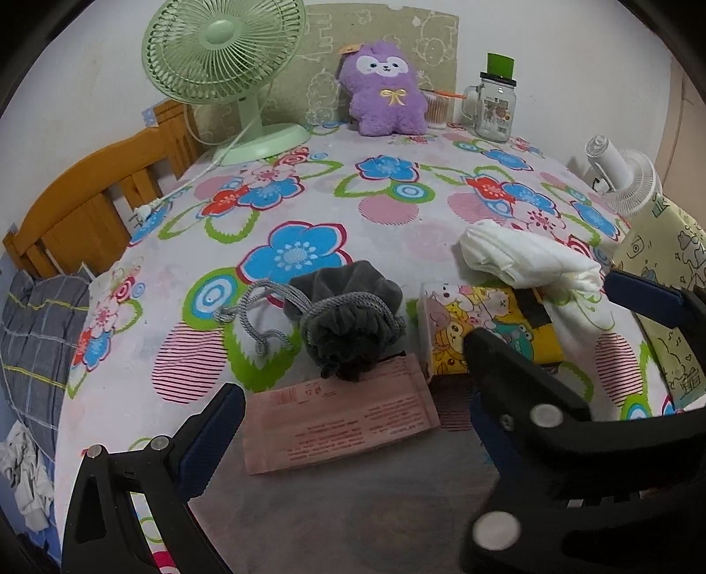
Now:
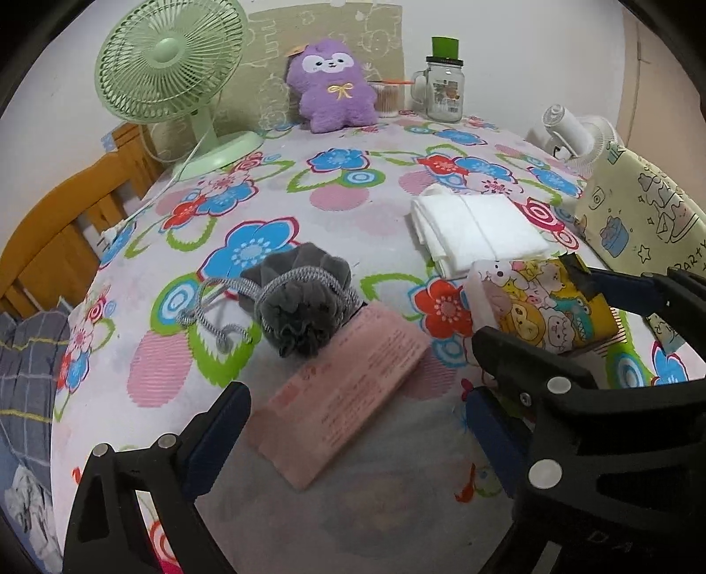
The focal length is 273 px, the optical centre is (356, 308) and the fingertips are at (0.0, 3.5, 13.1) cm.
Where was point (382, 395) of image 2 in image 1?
[416, 427]
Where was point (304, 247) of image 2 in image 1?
[359, 267]
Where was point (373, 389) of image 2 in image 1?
[406, 421]
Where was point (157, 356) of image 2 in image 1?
[188, 351]
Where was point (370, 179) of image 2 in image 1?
[420, 195]
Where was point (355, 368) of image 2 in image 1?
[391, 397]
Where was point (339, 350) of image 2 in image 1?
[380, 378]
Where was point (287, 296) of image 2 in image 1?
[339, 319]
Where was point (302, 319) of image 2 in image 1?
[350, 347]
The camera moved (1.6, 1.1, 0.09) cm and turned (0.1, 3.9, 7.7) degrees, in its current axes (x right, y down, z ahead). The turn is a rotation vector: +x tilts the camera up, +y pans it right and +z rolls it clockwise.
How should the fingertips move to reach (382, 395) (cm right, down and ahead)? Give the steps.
In image 1: (416, 427)
Lens distortion: too large to triangulate
Depth by eye ≈ 11.1 cm
Right of the camera ≈ 1.1 cm
Down from the camera ≈ 3.7 cm
From the fingertips = (right, down, depth) - fingertips = (1.1, 3.7, 11.1) - (0.0, 3.5, 13.1) = (1.1, 0.2, -2.0) cm
Between the fingers? yes
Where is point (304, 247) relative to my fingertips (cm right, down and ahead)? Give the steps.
In image 1: (359, 267)
Lens distortion: small
Without the rotation = (359, 267) rotated by (-0.1, -3.9, -7.7) degrees = (335, 269)
Disparity in x = 335 - 304 = 31 px
Pixels from centre = 335 - 356 = -21 px
Depth = (focal length * move right - pixels from centre * move ahead) / disparity = (273 * 1.6 - (-21) * 0.09) / 31 = (436.8 - (-1.89)) / 31 = 438.69 / 31 = 14.2 cm
Right of the camera ≈ -2.8 cm
Down from the camera ≈ -3.3 cm
From the fingertips = (right, down, depth) - fingertips = (-2.8, -3.3, 14.2) - (0.0, 3.5, 13.1) = (-2.8, -6.8, 1.1) cm
Between the fingers? no
